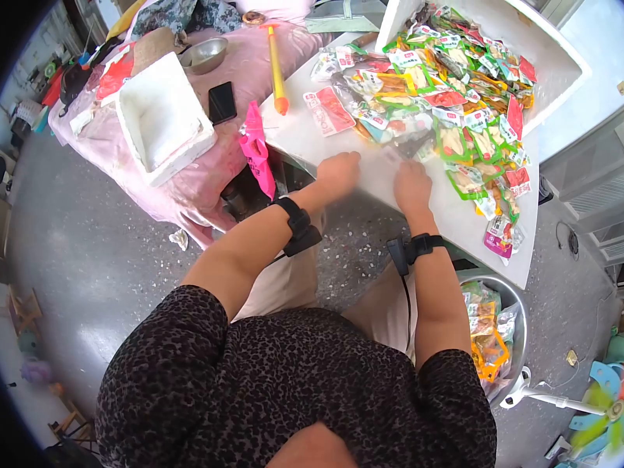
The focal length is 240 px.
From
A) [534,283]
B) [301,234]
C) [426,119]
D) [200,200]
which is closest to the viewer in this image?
[301,234]

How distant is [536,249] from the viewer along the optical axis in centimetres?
93.6

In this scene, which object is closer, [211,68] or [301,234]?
[301,234]

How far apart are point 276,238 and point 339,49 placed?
563mm

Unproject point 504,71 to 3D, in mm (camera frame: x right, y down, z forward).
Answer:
(546, -488, 396)

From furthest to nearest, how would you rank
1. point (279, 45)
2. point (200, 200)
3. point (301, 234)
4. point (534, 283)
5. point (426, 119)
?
point (534, 283), point (279, 45), point (200, 200), point (426, 119), point (301, 234)

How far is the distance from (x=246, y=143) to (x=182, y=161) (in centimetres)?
16.7

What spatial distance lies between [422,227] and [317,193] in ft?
0.629

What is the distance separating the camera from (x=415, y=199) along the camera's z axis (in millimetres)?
401

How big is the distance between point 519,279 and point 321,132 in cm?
59.7

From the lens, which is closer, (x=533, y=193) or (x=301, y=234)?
(x=301, y=234)

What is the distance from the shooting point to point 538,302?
0.874 metres

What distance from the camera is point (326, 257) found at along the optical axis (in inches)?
35.48

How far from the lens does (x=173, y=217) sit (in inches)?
21.15

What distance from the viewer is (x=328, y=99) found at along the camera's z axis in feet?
1.646

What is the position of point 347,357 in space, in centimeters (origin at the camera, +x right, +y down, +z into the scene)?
(3.7, 13.9, 24.0)

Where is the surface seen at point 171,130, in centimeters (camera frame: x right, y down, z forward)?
(-37.2, -26.4, 49.8)

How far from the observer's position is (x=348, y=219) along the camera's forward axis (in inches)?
37.08

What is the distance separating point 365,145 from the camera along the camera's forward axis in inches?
18.11

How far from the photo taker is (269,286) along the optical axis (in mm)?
438

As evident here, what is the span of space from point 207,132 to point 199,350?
48.7 centimetres

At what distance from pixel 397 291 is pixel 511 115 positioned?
61.5 centimetres

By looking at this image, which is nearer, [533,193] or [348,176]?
[348,176]
